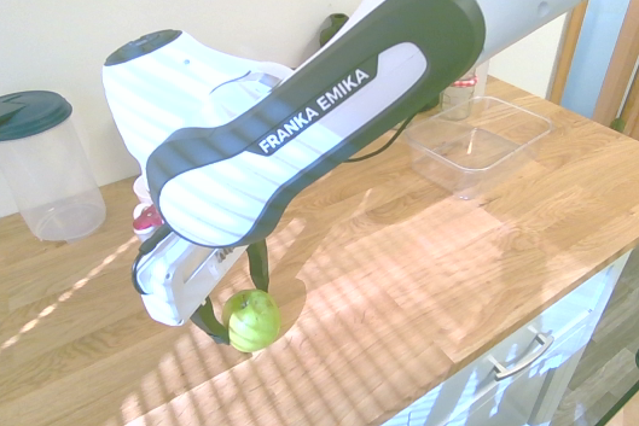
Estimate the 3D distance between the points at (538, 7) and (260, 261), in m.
0.436
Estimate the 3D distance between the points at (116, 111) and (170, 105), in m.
0.049
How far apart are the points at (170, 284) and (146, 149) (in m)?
0.131
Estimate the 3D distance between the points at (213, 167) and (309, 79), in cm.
8.7
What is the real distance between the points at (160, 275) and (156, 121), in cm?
14.4
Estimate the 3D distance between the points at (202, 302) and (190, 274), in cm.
4.9
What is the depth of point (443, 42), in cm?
25.7
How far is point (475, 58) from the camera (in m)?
0.274
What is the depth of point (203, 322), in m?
0.540
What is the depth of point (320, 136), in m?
0.290
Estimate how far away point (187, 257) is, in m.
0.464
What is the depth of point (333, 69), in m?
0.268
